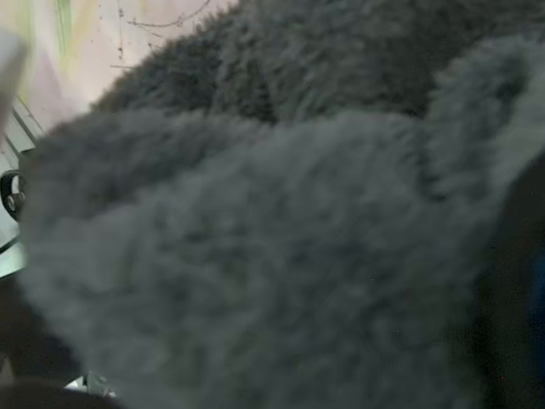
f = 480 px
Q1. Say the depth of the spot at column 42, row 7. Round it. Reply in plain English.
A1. From the lens, the spot at column 42, row 7 is about 11 inches away.

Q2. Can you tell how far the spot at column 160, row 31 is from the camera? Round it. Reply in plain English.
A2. The depth of the spot at column 160, row 31 is 8 inches.

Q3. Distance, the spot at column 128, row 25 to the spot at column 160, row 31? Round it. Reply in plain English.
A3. Measured in 3D, the distance from the spot at column 128, row 25 to the spot at column 160, row 31 is 1 inch.

